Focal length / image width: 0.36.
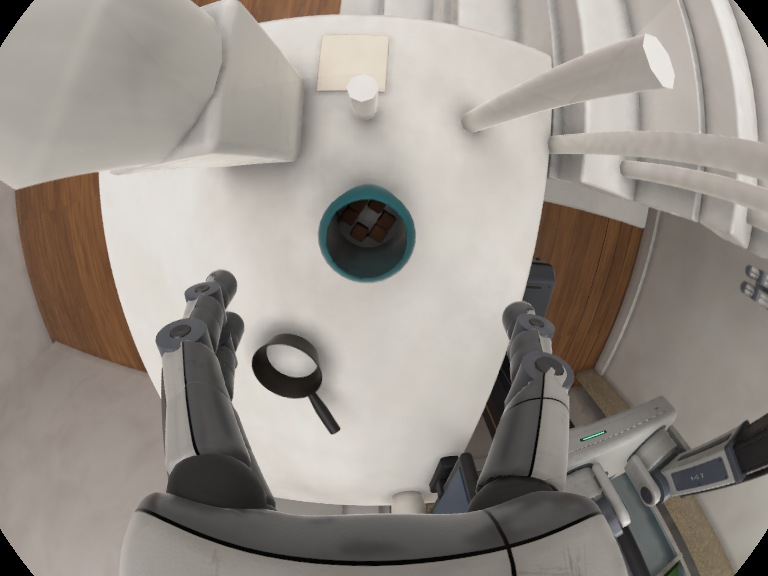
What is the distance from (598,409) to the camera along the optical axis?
1422mm

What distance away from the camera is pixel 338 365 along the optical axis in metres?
0.45

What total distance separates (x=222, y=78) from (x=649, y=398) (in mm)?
2165

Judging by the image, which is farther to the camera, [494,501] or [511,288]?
[511,288]

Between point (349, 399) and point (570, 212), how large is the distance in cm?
134.9

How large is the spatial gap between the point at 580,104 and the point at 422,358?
0.50 meters

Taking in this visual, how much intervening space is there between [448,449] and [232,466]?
0.69 metres

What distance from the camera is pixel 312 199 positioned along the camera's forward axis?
0.34 m

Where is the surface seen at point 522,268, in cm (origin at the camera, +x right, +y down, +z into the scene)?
(22.0, -3.1, 39.6)

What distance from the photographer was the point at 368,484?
0.65 meters

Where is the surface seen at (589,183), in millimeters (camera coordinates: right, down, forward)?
(314, -160, 314)

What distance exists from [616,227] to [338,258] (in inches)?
66.99

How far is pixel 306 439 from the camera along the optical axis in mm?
543

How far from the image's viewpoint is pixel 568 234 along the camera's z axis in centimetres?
118.4

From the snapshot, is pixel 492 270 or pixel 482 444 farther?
pixel 482 444

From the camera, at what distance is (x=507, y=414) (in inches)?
2.60

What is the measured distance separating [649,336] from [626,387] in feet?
1.30

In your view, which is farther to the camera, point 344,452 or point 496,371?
point 344,452

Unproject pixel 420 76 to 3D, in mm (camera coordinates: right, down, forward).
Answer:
(48, -276, 280)

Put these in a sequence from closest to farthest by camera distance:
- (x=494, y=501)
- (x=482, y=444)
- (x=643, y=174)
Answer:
(x=494, y=501)
(x=643, y=174)
(x=482, y=444)

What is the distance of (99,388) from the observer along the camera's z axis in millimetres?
1148

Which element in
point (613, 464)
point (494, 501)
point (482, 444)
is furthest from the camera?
point (482, 444)

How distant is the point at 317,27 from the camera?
0.24 meters
